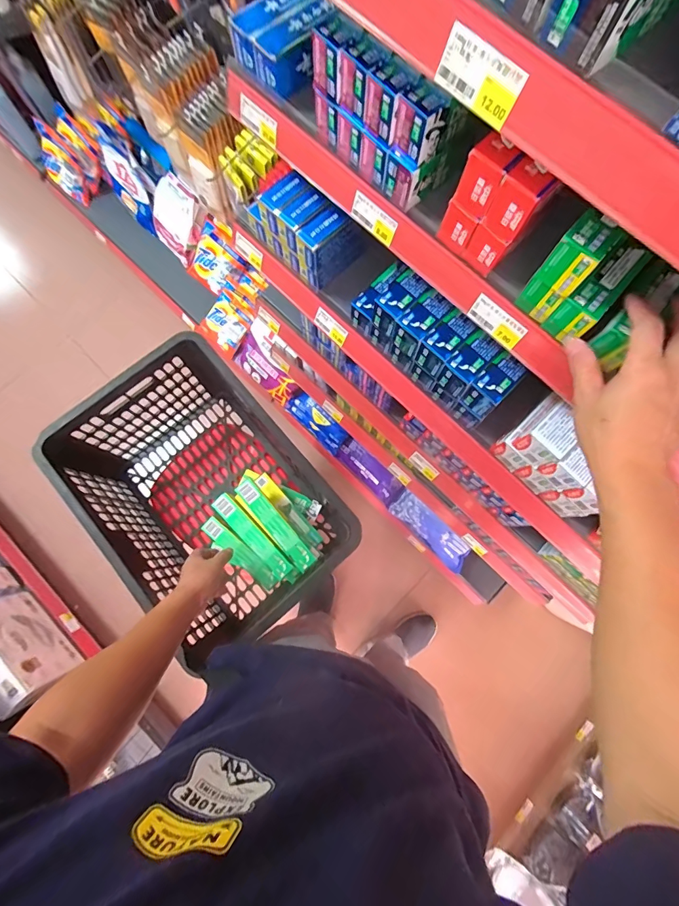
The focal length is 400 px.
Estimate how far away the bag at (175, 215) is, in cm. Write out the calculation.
Opposite edges: (169, 173), (187, 268)
Real span ≈ 30.5 cm
Apparent span = √((187 - 169)² + (268 - 173)²) = 97 px
Depth = focal length · real span / apparent span = 400 · 30.5 / 97 = 125.8 cm
